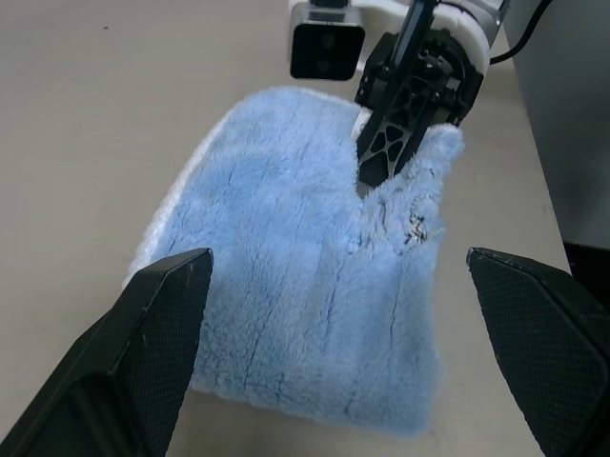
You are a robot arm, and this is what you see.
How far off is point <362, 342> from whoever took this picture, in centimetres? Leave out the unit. 11.1
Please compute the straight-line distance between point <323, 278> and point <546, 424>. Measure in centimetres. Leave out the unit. 6.8
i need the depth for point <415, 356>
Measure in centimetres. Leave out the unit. 11.3
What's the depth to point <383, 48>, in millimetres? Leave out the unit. 194
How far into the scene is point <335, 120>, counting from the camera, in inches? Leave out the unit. 7.4
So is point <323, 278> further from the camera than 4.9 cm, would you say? yes
